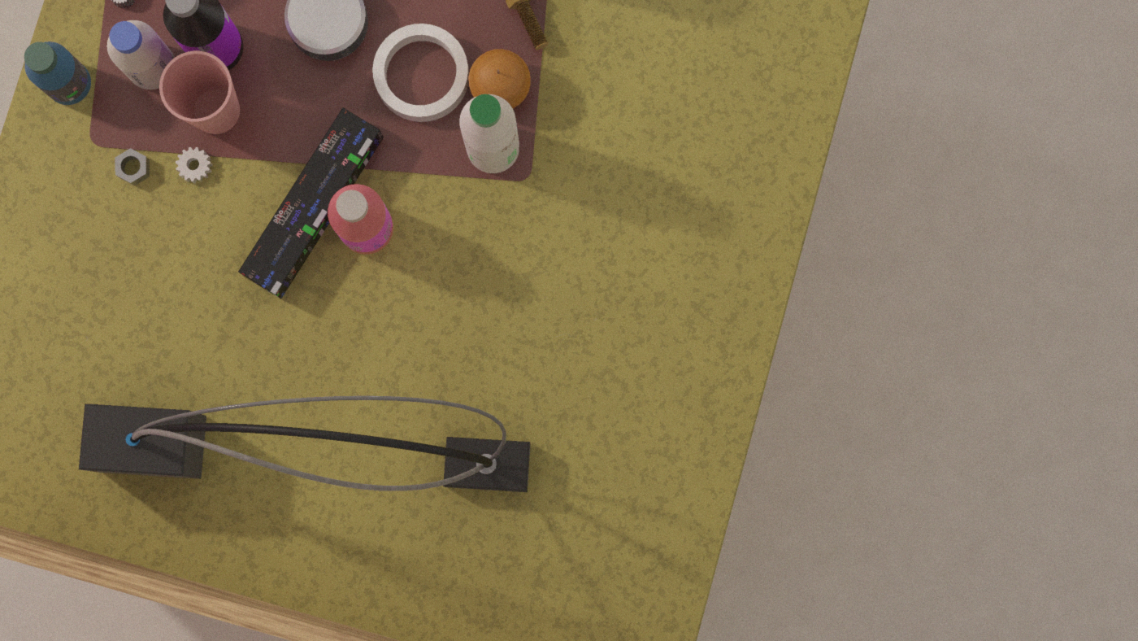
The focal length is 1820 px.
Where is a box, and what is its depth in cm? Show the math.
Position in the image: (310, 203)
Endpoints: (259, 285), (364, 120)
Apparent size = sqrt((364 - 259)^2 + (285 - 120)^2) = 196 px
Physical size ≈ 20.2 cm
Distance from the camera = focal length * physical size / apparent size = 1820 * 20.2 / 196 = 187.6 cm
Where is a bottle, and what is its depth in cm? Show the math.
Position in the image: (57, 72)
Endpoints: (40, 89), (71, 55)
Apparent size = sqrt((71 - 40)^2 + (89 - 55)^2) = 46 px
Physical size ≈ 4.6 cm
Distance from the camera = focal length * physical size / apparent size = 1820 * 4.6 / 46 = 182.0 cm
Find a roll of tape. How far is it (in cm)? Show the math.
Position in the image: (405, 39)
Endpoints: (421, 23), (421, 121)
Apparent size = 121 - 23 = 98 px
Physical size ≈ 10.4 cm
Distance from the camera = focal length * physical size / apparent size = 1820 * 10.4 / 98 = 193.1 cm
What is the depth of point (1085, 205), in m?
2.671
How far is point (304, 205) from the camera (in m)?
1.875
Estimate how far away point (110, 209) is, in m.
1.915
